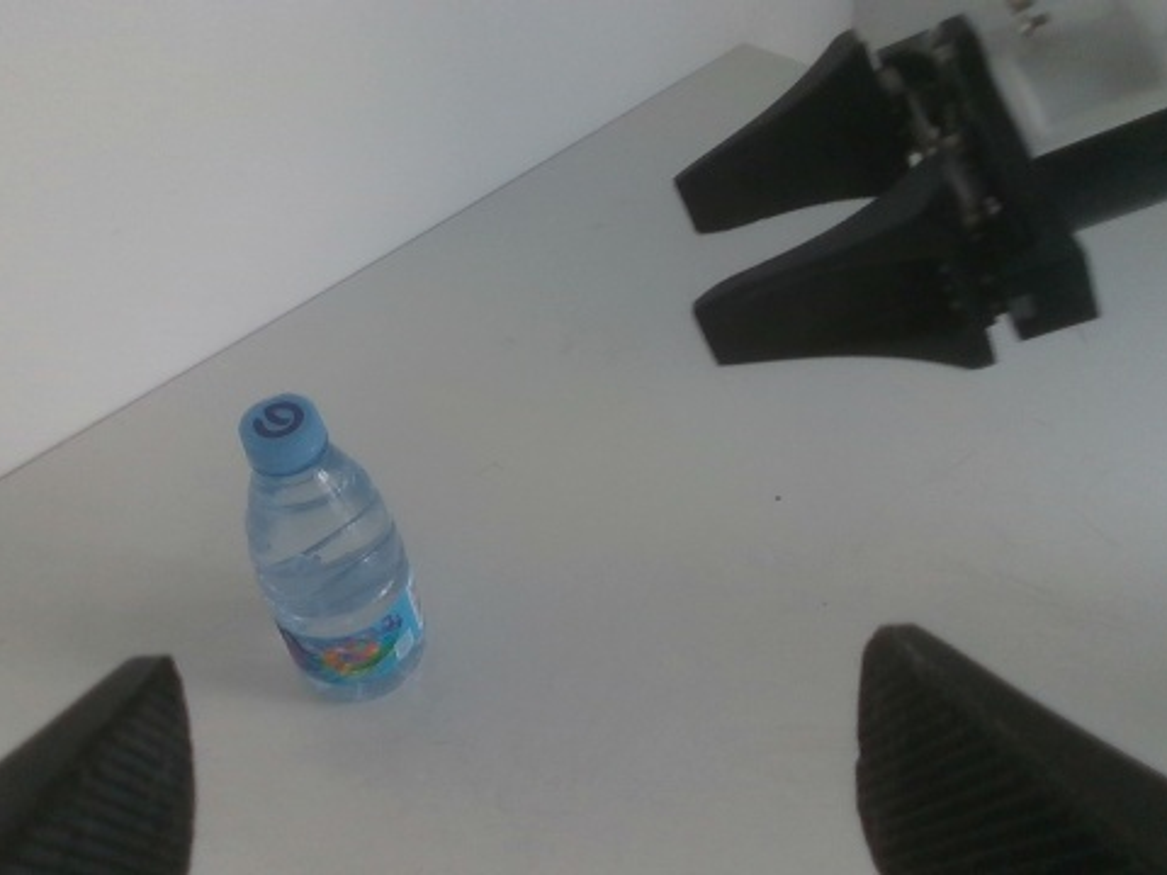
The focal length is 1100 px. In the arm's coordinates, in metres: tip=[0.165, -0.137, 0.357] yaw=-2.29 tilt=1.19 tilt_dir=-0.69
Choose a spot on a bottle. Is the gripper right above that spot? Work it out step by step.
Bottle: at (324, 545)
Spot straight below the gripper: below the picture
Offset right in the picture ≈ -0.099 m
Offset up in the picture ≈ 0.234 m
Picture right, in the arm's axes = (cos(yaw), sin(yaw)) = (cos(-2.29), sin(-2.29)) = (-0.659, -0.752)
Picture up, in the arm's axes = (-sin(yaw), cos(yaw)) = (0.752, -0.659)
Move = offset right * picture right + offset up * picture up = -0.099 * (-0.659, -0.752) + 0.234 * (0.752, -0.659) = (0.241, -0.080) m
Target = tip + move = (0.165, -0.137) + (0.241, -0.080) = (0.406, -0.217) m
Distance to move = sqrt(0.241^2 + (-0.080)^2) = 0.254 m
Lined up (within 0.02 m)? 0.254 >= 0.02, so no
